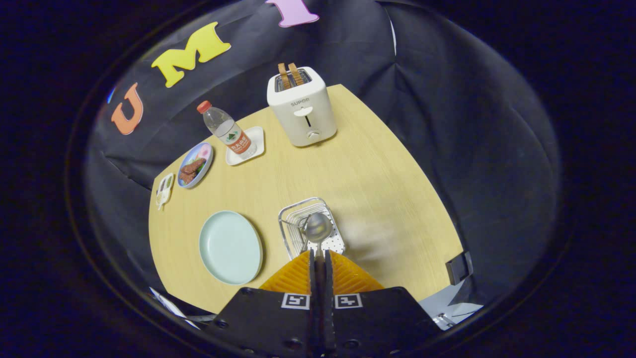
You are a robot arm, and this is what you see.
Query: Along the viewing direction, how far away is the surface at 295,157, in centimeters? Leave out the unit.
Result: 38.7
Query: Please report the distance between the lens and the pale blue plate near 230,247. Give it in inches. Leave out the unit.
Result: 11.6
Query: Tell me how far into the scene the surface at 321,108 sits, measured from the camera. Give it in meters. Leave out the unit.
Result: 0.288
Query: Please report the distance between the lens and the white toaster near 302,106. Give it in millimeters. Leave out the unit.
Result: 272
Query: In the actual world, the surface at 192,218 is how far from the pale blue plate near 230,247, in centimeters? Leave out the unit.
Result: 20.3
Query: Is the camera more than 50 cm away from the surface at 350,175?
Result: No
